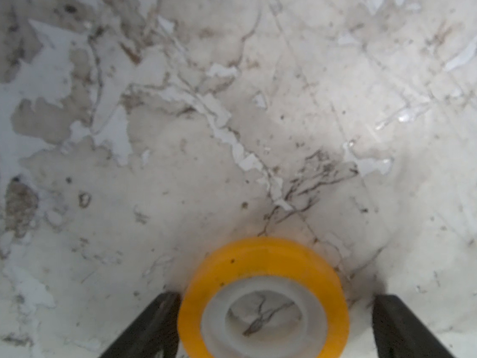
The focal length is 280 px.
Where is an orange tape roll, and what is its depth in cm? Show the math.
Location: (253, 357)
Edge pixels: (181, 305), (348, 324)
Size in pixels = sqrt((348 - 181)**2 + (324 - 305)**2) = 168 px
Physical size ~ 5.0 cm
Depth = focal length * physical size / size in pixels = 280 * 5.0 / 168 = 8.3 cm
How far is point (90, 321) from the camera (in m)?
0.097
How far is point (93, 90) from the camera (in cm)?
7.5
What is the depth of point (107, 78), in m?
0.074
